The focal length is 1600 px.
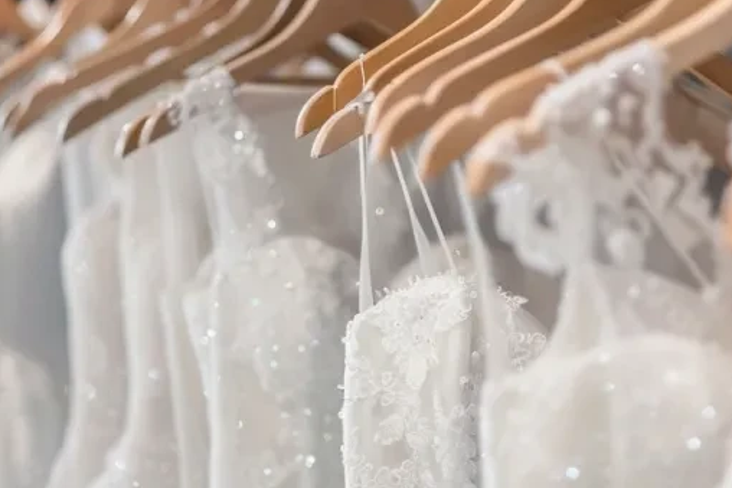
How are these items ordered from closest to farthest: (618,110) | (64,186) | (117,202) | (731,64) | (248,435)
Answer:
(618,110) → (731,64) → (248,435) → (117,202) → (64,186)

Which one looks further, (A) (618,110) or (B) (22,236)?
(B) (22,236)

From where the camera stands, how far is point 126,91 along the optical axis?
1.23 metres

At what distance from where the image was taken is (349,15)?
116 cm

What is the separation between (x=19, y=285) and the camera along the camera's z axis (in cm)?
168

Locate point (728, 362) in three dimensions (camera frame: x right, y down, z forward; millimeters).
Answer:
(171, 56, 749)

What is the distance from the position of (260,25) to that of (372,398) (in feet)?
1.27

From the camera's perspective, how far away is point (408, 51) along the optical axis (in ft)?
3.06

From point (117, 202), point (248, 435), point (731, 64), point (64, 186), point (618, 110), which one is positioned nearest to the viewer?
point (618, 110)

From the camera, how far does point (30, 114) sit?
1330mm

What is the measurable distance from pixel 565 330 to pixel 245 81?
1.52ft

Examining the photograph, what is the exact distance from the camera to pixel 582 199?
0.73 metres

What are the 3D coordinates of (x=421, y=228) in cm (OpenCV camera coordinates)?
(4, -1, 102)

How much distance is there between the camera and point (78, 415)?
146 cm

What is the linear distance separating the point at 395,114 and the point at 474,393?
0.24m

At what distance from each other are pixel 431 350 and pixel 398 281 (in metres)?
0.09

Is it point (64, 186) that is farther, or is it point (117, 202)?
point (64, 186)

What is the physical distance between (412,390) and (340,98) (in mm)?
185

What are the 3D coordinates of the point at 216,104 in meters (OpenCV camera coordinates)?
(-0.11, -0.10, 1.19)

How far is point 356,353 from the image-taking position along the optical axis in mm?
988

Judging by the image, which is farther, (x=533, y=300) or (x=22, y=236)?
(x=22, y=236)

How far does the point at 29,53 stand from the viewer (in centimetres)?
152

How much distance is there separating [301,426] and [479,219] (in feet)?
0.67
